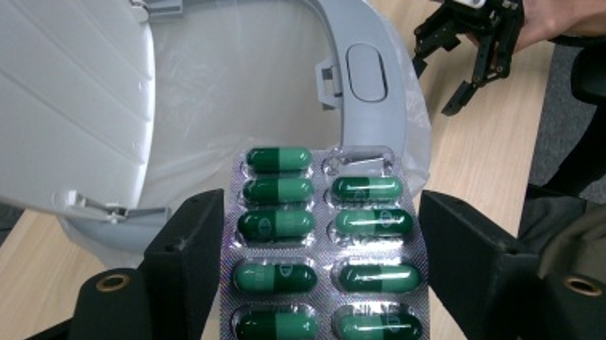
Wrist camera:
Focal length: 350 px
<question>will need to grip the oval grey push button, how wide is it
[A] 20 millimetres
[B] 39 millimetres</question>
<answer>[A]</answer>
<question>Depth of the green-capsule blister pack from the viewer?
[A] 264 millimetres
[B] 80 millimetres
[C] 145 millimetres</question>
<answer>[B]</answer>
